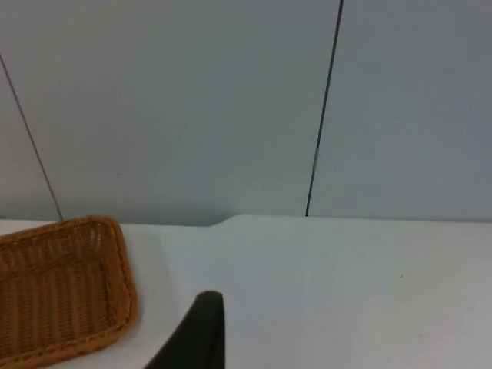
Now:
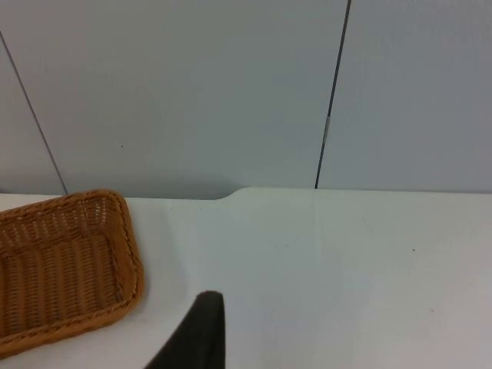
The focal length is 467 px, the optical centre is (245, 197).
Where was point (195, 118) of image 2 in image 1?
[190, 146]
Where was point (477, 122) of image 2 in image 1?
[460, 153]
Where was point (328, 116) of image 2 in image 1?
[318, 146]
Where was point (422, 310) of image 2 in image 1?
[410, 336]
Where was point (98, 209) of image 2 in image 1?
[93, 235]
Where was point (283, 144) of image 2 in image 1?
[275, 173]
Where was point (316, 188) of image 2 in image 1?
[306, 216]
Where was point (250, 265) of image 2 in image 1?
[243, 291]
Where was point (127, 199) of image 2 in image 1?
[122, 225]
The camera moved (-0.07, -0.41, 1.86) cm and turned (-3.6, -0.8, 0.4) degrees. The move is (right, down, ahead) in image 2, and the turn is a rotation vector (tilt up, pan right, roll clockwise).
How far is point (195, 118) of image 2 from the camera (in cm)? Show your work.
Match in image 1: (190, 146)
Lens distortion: small
With the camera's turn undone = (190, 146) rotated by (3.6, 0.8, -0.4) degrees = (196, 117)
Disparity in x = 196 − 195 = 1 px, too small to triangulate
Depth ≈ 64.8 cm
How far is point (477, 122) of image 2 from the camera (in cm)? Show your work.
Match in image 1: (460, 153)
Lens distortion: small
With the camera's turn undone = (460, 153) rotated by (3.6, 0.8, -0.4) degrees = (469, 121)
Disparity in x = 469 − 477 = -8 px, too small to triangulate
Depth ≈ 63.2 cm
